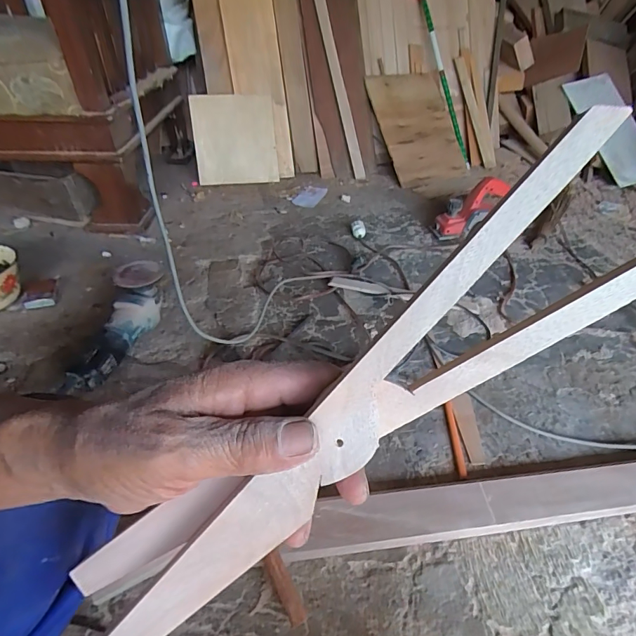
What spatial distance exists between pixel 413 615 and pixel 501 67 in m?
1.880

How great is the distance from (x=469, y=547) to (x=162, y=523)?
454 mm

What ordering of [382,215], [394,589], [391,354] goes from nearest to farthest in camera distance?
[391,354]
[394,589]
[382,215]

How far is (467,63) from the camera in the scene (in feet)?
5.275

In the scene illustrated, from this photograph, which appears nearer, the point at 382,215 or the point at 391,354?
the point at 391,354

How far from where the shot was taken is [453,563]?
1.699 ft

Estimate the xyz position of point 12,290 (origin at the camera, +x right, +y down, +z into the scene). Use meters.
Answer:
(-0.621, -0.056, 0.954)

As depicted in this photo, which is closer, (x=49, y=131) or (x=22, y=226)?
(x=49, y=131)

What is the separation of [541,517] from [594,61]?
6.019 ft

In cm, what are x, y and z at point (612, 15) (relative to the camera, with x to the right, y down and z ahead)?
(131.9, -135.0, 179.0)

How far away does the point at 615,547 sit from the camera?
1.721 feet

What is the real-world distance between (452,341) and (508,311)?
17.8 centimetres

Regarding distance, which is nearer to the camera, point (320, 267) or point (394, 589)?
point (394, 589)

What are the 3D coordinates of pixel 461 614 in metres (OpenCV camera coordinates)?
(0.170, 0.348, 0.476)

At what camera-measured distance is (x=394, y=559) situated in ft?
1.735

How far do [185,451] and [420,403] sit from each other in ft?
0.361

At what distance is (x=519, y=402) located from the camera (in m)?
0.711

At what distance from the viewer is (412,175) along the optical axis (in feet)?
4.841

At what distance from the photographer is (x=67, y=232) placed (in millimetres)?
1208

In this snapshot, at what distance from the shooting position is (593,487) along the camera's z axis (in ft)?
1.830

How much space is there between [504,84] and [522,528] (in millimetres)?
1741

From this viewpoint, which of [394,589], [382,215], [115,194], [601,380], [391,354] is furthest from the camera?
[382,215]

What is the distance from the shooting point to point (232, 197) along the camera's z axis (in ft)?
4.703
